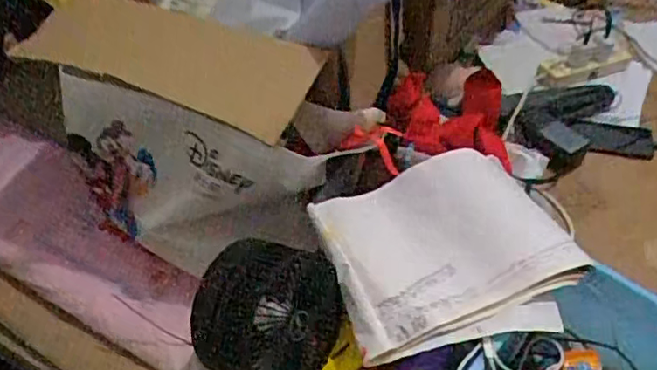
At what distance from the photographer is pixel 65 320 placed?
830mm

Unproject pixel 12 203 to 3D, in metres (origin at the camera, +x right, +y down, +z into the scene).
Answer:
(-0.489, 0.029, 0.936)

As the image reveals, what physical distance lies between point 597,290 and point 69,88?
2.247 ft

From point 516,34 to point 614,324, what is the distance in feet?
2.83

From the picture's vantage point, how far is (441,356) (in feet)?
2.16

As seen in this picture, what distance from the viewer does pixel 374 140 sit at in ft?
2.65

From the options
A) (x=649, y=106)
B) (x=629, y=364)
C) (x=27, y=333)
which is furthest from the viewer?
(x=649, y=106)

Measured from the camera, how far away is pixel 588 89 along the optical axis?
120.0 cm

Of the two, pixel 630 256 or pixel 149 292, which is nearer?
pixel 149 292

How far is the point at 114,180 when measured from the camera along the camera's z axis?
827 millimetres

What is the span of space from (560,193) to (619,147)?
202 mm

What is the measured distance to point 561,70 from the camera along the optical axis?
1.20 metres

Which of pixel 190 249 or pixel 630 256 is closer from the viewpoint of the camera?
pixel 190 249

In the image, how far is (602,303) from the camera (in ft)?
2.33

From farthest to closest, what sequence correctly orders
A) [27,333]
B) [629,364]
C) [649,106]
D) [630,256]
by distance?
[649,106]
[630,256]
[27,333]
[629,364]

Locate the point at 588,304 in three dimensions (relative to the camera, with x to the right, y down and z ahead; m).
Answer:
(0.306, 0.140, 0.712)

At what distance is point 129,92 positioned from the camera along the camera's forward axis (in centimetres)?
72.2

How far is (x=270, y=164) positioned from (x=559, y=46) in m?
0.84

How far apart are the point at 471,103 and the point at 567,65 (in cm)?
27.4

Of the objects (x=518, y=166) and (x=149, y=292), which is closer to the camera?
(x=149, y=292)

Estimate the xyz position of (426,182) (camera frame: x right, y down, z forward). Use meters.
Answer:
(0.124, -0.003, 0.763)

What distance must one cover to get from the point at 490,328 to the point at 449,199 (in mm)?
189

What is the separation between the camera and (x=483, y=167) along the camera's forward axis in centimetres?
80.7
